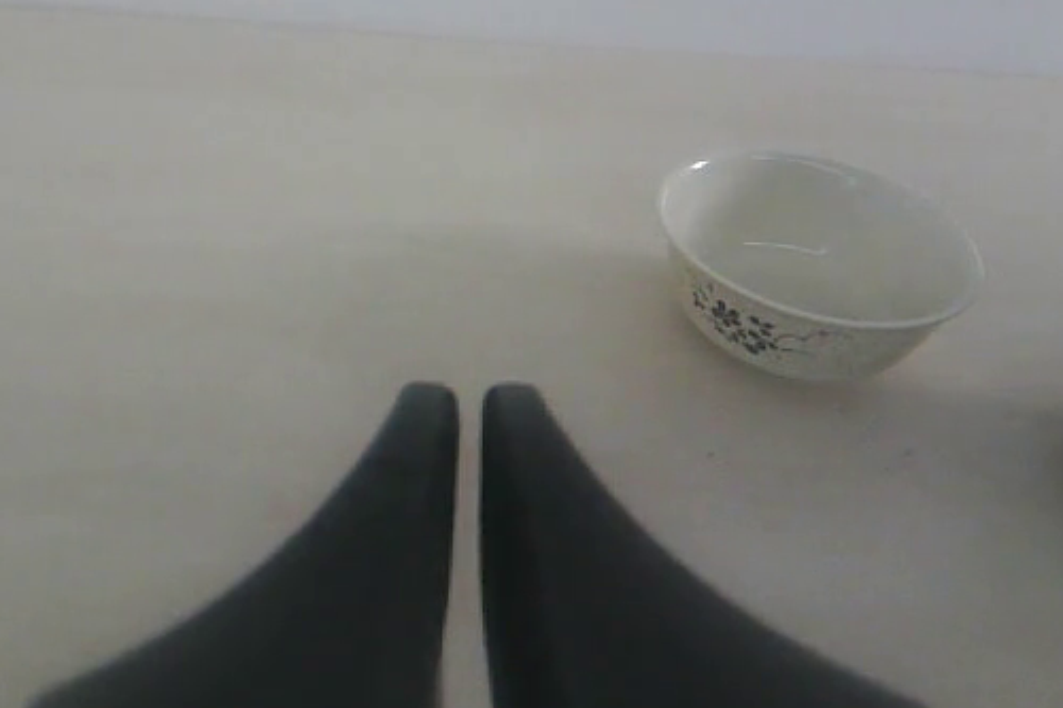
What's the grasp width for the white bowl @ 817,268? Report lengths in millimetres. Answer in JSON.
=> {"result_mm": 112}
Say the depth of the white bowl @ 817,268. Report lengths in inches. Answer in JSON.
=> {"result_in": 18.4}
